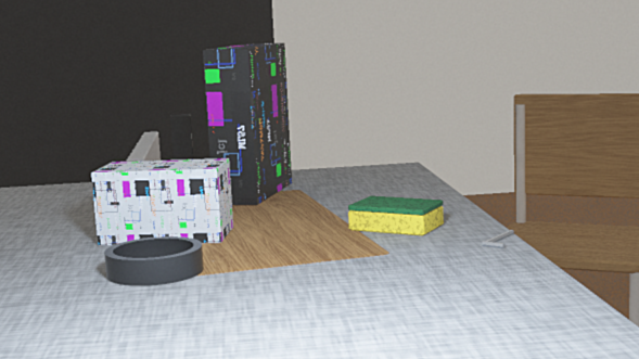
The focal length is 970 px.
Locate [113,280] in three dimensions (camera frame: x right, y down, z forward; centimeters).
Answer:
(-18.9, 9.3, 88.9)

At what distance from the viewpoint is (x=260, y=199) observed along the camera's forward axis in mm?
1228

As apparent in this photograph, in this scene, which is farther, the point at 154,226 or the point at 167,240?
the point at 154,226

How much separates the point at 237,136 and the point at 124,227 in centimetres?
22.9

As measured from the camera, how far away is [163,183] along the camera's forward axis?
3.344ft

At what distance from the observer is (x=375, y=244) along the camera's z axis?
988mm

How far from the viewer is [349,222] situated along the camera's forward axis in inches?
41.44

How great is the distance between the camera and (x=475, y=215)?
3.623 feet

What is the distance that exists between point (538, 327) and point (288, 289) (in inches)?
9.03

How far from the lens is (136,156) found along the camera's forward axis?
8.811 ft

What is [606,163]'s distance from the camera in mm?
2838

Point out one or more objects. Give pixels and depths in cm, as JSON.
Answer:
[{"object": "sponge", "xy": [396, 215], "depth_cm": 102.4}, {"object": "box", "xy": [163, 200], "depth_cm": 102.2}]

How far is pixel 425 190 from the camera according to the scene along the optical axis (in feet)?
4.154

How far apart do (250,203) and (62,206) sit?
25.6 cm

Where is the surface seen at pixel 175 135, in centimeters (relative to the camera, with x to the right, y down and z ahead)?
(-44.0, -13.5, 296.0)

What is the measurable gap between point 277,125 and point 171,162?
25.0 centimetres
